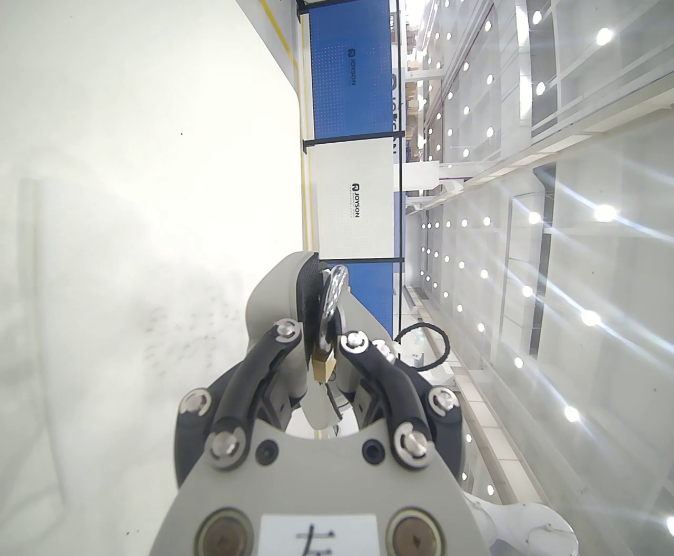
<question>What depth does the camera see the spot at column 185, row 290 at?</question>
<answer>239 millimetres</answer>
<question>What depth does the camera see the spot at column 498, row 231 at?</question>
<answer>4451 millimetres</answer>
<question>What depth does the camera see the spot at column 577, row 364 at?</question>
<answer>3004 millimetres</answer>
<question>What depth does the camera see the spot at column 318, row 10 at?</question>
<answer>2419 millimetres</answer>
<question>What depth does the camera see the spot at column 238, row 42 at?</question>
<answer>304 millimetres</answer>
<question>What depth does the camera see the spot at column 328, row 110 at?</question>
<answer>2679 millimetres</answer>
